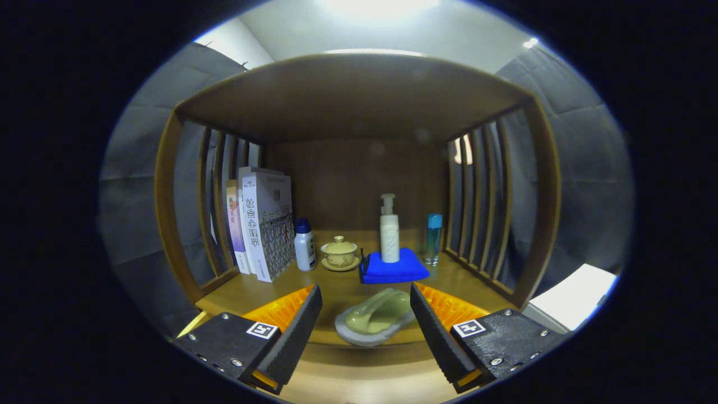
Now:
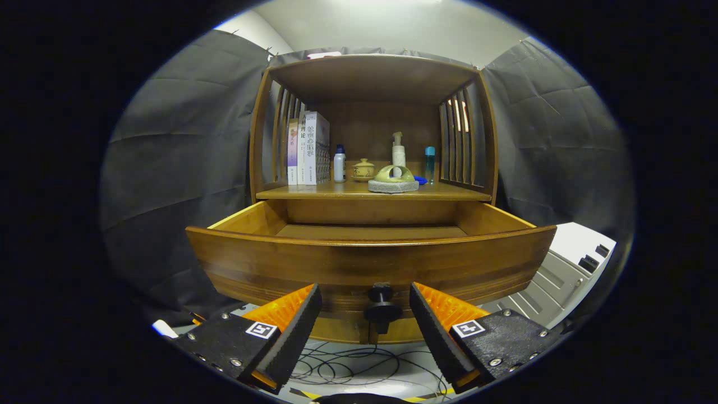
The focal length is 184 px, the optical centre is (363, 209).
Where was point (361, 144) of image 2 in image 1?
[337, 208]
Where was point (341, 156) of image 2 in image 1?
[305, 237]
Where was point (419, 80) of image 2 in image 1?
[426, 106]
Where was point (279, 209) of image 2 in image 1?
hidden
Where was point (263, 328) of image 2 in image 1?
on the gripper
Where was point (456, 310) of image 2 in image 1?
on the gripper
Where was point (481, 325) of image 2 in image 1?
on the gripper
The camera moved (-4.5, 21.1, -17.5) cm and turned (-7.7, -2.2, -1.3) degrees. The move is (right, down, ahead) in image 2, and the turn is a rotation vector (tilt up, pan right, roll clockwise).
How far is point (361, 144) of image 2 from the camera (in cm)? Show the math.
Match in image 1: (337, 208)
Lens distortion: too large to triangulate
Depth by eye: about 67.6 cm
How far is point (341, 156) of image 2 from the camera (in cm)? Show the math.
Match in image 1: (305, 237)
Lens distortion: too large to triangulate
Depth by eye: about 56.8 cm
